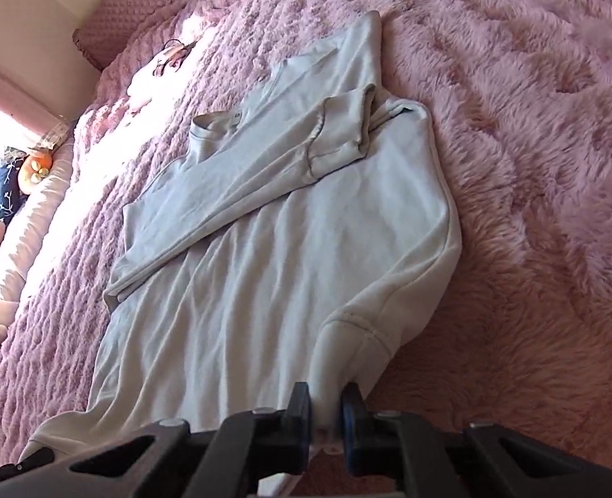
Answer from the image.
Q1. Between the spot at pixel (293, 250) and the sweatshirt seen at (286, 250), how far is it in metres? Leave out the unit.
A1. 0.006

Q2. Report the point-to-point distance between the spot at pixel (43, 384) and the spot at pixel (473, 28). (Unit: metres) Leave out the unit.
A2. 0.846

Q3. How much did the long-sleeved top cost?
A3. Can't tell from the photo.

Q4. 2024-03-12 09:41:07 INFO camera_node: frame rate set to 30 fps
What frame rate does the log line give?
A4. 30 fps

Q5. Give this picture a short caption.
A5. Gripper over a pale top on fluffy pink bedding

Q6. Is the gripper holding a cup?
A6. No, there's no cup in the gripper.

